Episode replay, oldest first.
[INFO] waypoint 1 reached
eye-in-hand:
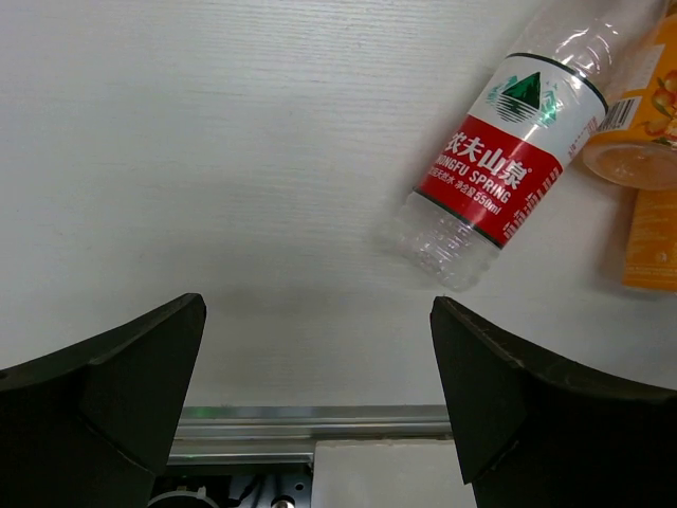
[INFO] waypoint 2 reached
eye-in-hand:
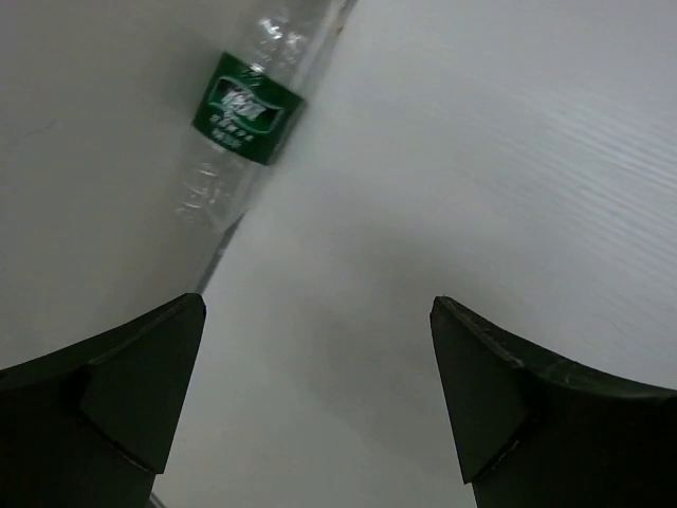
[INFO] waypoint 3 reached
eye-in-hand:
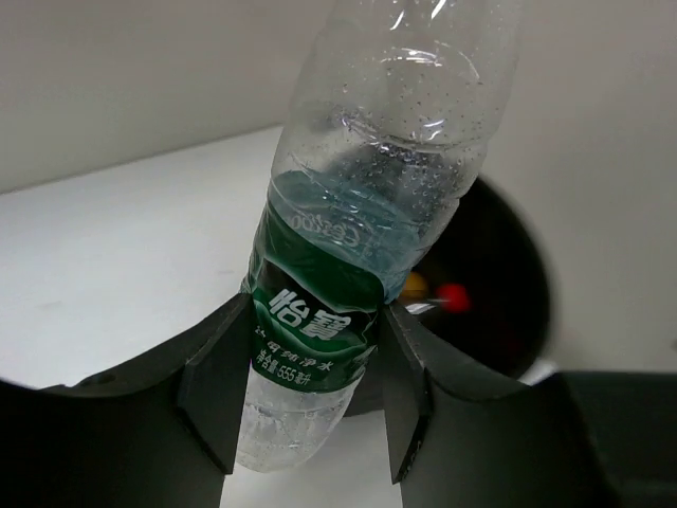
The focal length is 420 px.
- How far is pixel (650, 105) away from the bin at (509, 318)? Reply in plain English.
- The segment joining pixel (650, 105) and the bin at (509, 318) has a length of 0.328 m.
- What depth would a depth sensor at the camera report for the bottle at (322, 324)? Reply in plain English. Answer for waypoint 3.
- Relative to the camera, the bottle at (322, 324) sits at a depth of 0.131 m.
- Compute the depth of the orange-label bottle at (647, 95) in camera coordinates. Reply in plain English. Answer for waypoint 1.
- The range from the camera to the orange-label bottle at (647, 95) is 0.224 m.
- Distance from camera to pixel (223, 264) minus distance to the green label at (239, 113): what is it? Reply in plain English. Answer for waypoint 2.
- Measured from the camera, pixel (223, 264) sits behind the green label at (239, 113) by 0.071 m.
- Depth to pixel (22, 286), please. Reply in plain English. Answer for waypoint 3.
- Seen from the camera, pixel (22, 286) lies at a depth of 0.469 m.
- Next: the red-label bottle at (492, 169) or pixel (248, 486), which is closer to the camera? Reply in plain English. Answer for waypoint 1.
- From the camera's viewpoint, the closer of the red-label bottle at (492, 169) and pixel (248, 486) is the red-label bottle at (492, 169).
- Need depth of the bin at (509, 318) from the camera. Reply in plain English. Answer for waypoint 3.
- The bin at (509, 318) appears at a camera distance of 0.402 m.
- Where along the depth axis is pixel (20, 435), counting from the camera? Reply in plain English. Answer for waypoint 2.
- Along the camera's viewing axis, pixel (20, 435) is 0.064 m out.
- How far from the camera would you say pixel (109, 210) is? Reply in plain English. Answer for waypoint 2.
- From where the picture was taken, pixel (109, 210) is about 0.285 m away.
